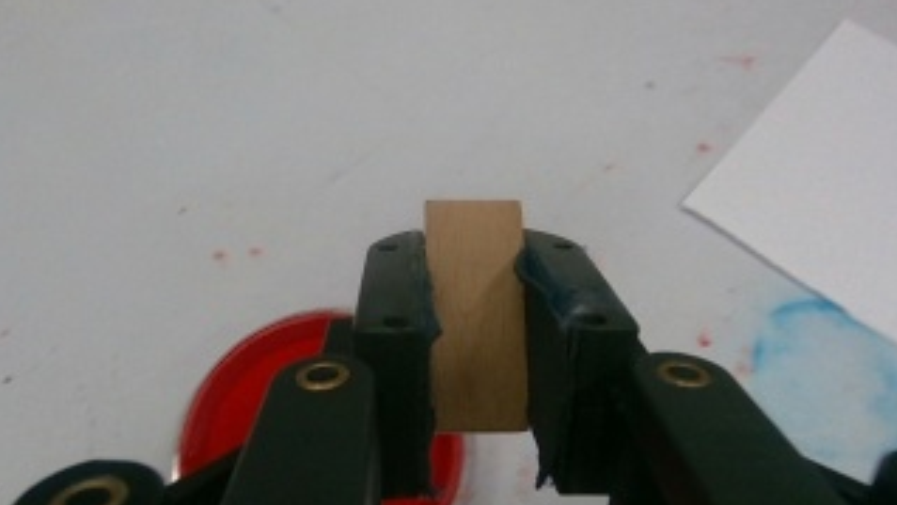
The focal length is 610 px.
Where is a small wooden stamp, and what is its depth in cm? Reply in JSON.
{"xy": [480, 308], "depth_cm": 10.7}
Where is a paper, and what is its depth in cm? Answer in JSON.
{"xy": [887, 198], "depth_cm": 19.9}
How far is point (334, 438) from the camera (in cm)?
6.8
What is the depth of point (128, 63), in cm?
23.9
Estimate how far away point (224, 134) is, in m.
0.223
